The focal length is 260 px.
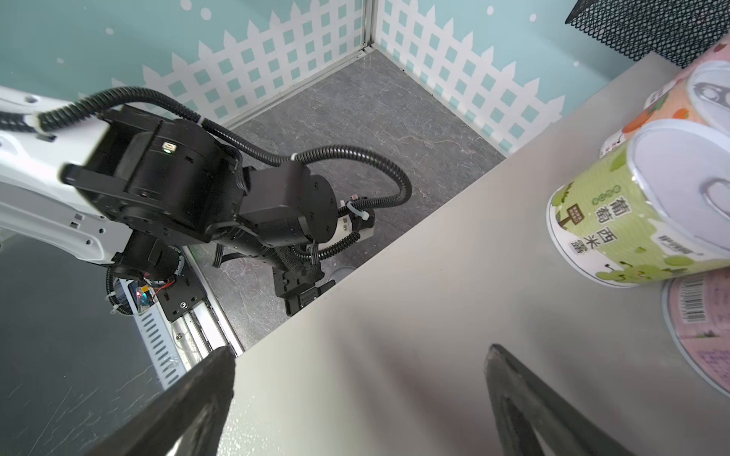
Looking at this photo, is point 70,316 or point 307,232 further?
point 70,316

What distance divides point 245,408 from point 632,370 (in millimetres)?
217

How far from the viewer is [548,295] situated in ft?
0.549

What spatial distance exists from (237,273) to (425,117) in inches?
22.81

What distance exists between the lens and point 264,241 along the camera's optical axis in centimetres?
22.9

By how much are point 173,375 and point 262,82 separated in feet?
2.198

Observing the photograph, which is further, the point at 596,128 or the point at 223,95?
the point at 223,95

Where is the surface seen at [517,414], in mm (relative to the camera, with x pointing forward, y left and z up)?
(84, -48, -55)

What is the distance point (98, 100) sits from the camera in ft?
0.565

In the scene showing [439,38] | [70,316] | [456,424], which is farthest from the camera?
[439,38]

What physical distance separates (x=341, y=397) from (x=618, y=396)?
153 mm

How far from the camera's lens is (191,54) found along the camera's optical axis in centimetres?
53.9

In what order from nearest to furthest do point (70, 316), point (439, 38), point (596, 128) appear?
point (596, 128) < point (70, 316) < point (439, 38)

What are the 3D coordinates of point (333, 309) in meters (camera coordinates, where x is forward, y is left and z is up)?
(0.156, 0.019, -0.046)

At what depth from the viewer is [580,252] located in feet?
0.545

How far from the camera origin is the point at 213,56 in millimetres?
571

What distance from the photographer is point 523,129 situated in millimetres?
616

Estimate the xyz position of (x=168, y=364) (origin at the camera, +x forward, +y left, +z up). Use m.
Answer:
(0.444, 0.339, -0.220)

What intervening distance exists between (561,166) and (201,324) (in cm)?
56.8

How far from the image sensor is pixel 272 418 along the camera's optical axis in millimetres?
135

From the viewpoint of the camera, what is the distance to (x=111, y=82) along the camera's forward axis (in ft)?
1.588

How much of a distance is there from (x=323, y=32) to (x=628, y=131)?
2.511 ft
